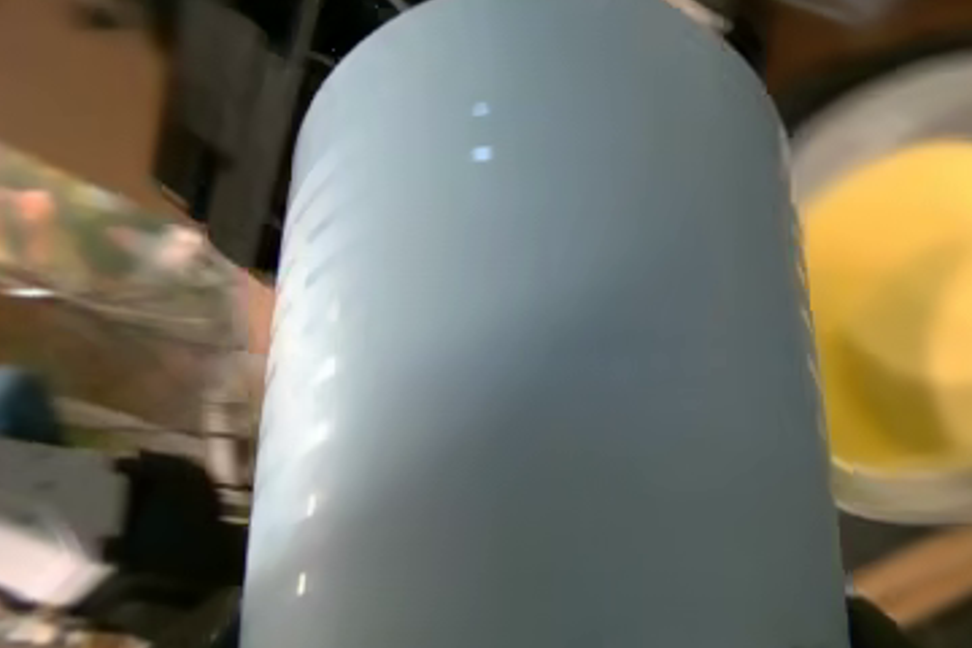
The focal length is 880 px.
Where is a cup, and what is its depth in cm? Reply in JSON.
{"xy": [538, 376], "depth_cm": 7.1}
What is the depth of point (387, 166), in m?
0.085
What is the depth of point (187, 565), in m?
0.432
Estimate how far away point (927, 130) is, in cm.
36.6
